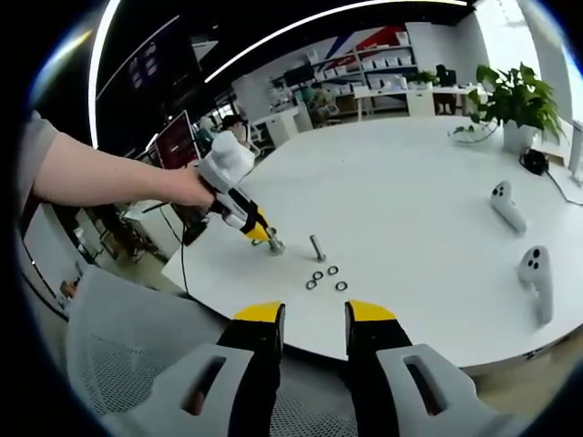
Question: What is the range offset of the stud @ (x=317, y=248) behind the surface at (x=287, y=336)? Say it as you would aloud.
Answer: eight centimetres

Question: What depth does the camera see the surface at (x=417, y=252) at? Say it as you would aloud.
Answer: twenty-nine centimetres

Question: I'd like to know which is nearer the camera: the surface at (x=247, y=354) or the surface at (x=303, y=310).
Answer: the surface at (x=247, y=354)

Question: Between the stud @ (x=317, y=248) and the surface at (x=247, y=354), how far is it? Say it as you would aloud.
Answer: twenty-eight centimetres

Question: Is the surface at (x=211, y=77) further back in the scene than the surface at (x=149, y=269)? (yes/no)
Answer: yes

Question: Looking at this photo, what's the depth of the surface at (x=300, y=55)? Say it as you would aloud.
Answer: four hundred two centimetres

